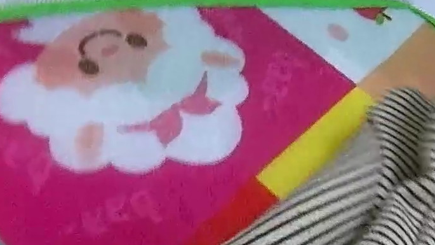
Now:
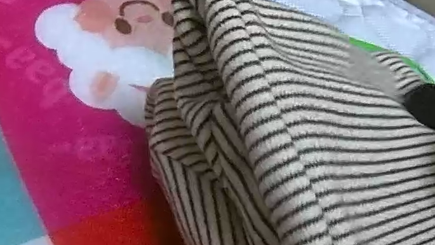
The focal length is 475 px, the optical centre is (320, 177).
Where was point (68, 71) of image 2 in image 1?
[46, 140]
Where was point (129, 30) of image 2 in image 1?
[96, 69]
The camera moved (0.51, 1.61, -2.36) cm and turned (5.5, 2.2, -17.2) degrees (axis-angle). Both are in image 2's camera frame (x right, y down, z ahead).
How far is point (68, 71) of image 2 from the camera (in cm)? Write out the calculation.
Same point in image 1: (46, 140)
Lens distortion: too large to triangulate
Depth by eye ≈ 18.8 cm
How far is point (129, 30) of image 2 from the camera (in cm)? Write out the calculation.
Same point in image 1: (96, 69)
Lens distortion: too large to triangulate
Depth by eye ≈ 22.1 cm
